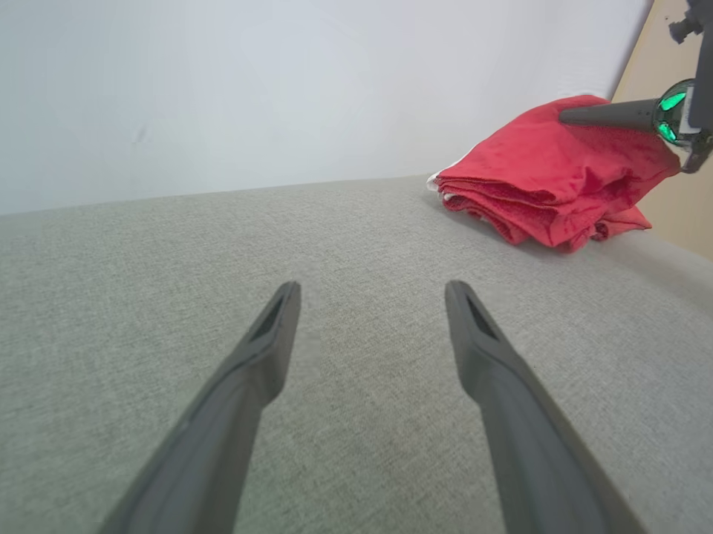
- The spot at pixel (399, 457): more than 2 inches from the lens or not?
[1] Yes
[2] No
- 1
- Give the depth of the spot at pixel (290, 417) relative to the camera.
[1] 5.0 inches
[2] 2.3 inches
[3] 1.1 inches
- 1
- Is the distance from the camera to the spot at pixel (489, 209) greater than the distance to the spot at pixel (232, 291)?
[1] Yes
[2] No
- 1
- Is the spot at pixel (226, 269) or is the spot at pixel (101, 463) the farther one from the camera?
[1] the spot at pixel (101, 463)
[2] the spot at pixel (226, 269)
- 2
